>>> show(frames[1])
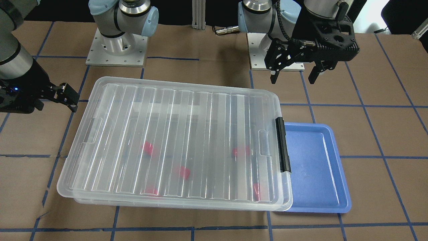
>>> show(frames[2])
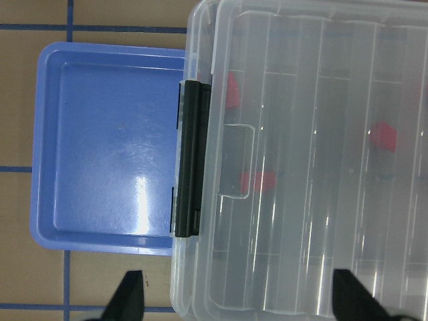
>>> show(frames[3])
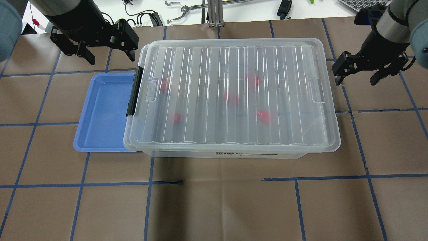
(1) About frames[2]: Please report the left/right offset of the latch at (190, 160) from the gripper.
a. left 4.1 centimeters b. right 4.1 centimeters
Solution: a
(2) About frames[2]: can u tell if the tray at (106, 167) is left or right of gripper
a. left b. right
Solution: a
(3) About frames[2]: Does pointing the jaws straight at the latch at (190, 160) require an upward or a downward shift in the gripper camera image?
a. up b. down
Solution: a
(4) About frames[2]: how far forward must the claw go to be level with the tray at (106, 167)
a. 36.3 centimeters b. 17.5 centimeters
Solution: a
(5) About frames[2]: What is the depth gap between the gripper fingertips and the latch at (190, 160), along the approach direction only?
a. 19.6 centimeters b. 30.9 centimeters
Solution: a
